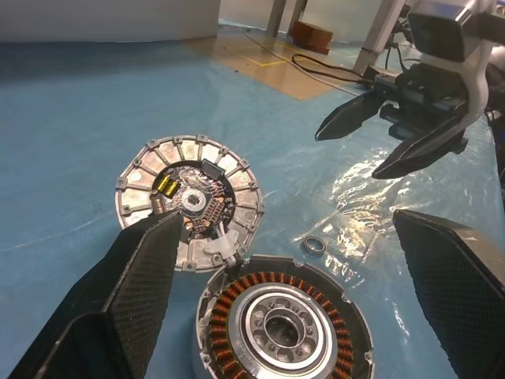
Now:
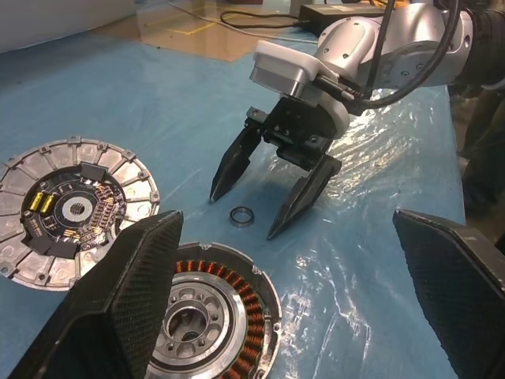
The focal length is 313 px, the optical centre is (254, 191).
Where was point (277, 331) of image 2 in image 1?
[368, 360]
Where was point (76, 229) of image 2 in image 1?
[191, 218]
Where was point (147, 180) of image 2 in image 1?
[256, 191]
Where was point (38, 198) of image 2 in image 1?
[165, 181]
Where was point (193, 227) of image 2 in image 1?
[273, 244]
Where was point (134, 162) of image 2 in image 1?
[247, 171]
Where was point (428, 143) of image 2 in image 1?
[483, 222]
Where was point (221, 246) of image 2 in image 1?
[313, 268]
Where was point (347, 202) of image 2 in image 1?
hidden
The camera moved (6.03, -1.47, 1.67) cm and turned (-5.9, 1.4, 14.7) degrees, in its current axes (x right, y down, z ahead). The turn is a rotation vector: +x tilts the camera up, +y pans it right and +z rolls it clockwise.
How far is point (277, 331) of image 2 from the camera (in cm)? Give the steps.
Same point in image 1: (368, 360)
Lens distortion: small
Corrected for the turn = (368, 360) rotated by (5.9, -1.4, -14.7) degrees = (388, 288)
Disparity in x = 388 - 277 = 111 px
Pixels from centre = 388 - 254 = 134 px
Depth = (focal length * move right - pixels from centre * move ahead) / disparity = (313 * 6.03 - 134 * 1.67) / 111 = (1887.39 - 223.78) / 111 = 1663.61 / 111 = 15.0 cm
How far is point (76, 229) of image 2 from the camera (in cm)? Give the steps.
Same point in image 1: (191, 218)
Lens distortion: small
Corrected for the turn = (191, 218) rotated by (5.9, -1.4, -14.7) degrees = (188, 202)
Disparity in x = 188 - 76 = 112 px
Pixels from centre = 188 - 254 = -66 px
Depth = (focal length * move right - pixels from centre * move ahead) / disparity = (313 * 6.03 - (-66) * 1.67) / 112 = (1887.39 - (-110.22)) / 112 = 1997.61 / 112 = 17.8 cm
